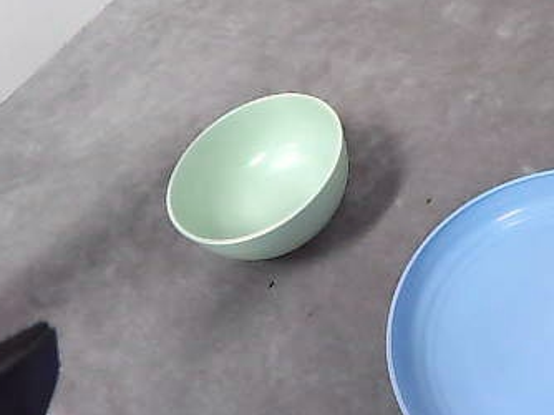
If you stretched a string from the blue plate at pixel (x=511, y=292) straight to the green bowl at pixel (x=257, y=185), how long would it be? Roughly is fine. Say it as you would aloud.
=> Twenty-two centimetres
How wide is the green bowl, so I know how far to open the claw? Roughly is fine. Say it as you would aloud.
=> Thirteen centimetres
For the green bowl and the blue plate, which is farther from the camera?
=> The green bowl
